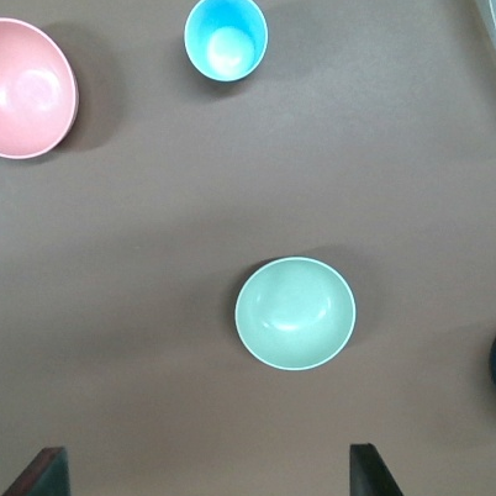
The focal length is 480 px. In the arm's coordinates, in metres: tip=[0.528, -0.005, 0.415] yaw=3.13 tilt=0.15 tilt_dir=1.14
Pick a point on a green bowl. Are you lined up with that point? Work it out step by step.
Green bowl: at (295, 305)
Spot straight below the gripper: (251, 237)
Error right in the image ≈ 0.053 m
Error up in the image ≈ -0.083 m
Image right, in the arm's axes = (cos(yaw), sin(yaw)) = (cos(3.13), sin(3.13)) = (-1.000, 0.012)
Image up, in the arm's axes = (-sin(yaw), cos(yaw)) = (-0.012, -1.000)
Move = error right × image right + error up × image up = 0.053 × (-1.000, 0.012) + (-0.083) × (-0.012, -1.000) = (-0.052, 0.084) m
Goal = tip + move = (0.528, -0.005) + (-0.052, 0.084) = (0.476, 0.079) m
Distance to move = √((-0.052)² + 0.084²) = 0.099 m
Lined up (within 0.02 m)? 0.099 ≥ 0.02, so no
